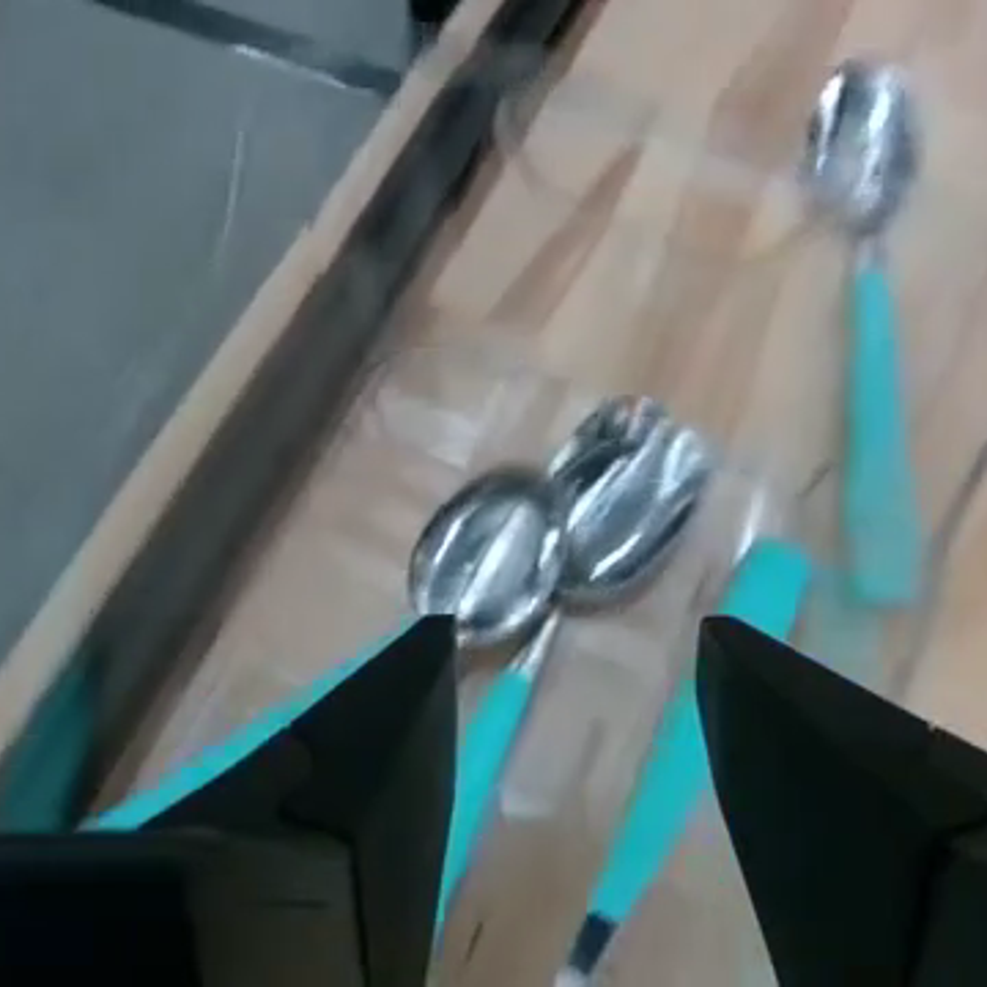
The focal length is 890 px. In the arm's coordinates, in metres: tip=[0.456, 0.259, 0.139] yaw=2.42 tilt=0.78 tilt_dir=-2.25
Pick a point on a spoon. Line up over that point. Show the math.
Spoon: at (862, 160)
Where the gripper would land: (558, 791)
Error right in the image ≈ 0.106 m
Error up in the image ≈ 0.197 m
Image right, in the arm's axes = (cos(yaw), sin(yaw)) = (cos(2.42), sin(2.42)) = (-0.751, 0.661)
Image up, in the arm's axes = (-sin(yaw), cos(yaw)) = (-0.661, -0.751)
Move = error right × image right + error up × image up = 0.106 × (-0.751, 0.661) + 0.197 × (-0.661, -0.751) = (-0.210, -0.078) m
Goal = tip + move = (0.456, 0.259) + (-0.210, -0.078) = (0.246, 0.181) m
Length of the move = √((-0.210)² + (-0.078)²) = 0.224 m
Lined up already (within 0.02 m)? 0.224 ≥ 0.02, so no
